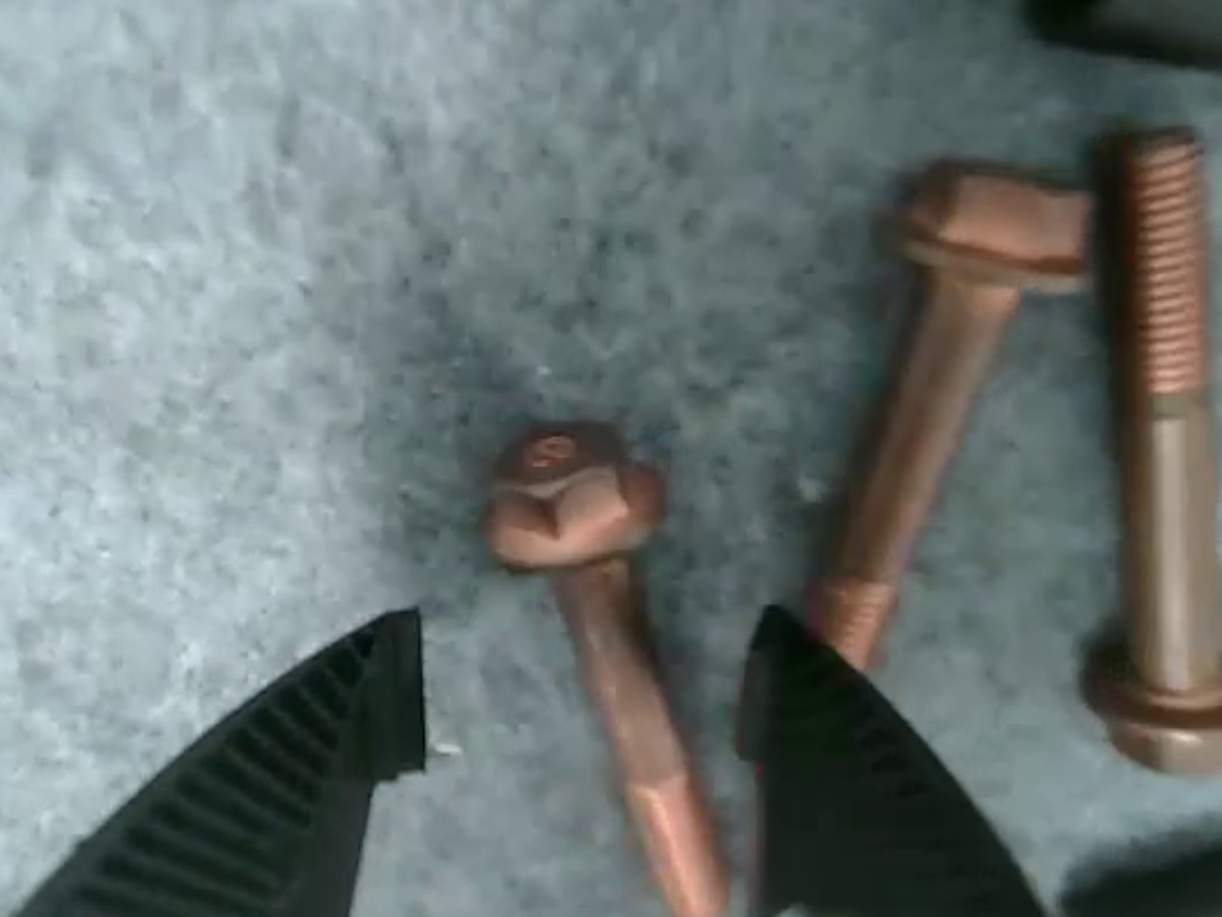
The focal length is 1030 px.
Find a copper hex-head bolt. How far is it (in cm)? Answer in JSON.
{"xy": [1158, 690], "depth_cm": 12.4}
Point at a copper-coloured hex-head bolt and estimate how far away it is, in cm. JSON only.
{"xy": [575, 506], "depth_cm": 10.8}
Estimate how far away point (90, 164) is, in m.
0.11
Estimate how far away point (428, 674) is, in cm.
13.4
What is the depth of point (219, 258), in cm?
11.3
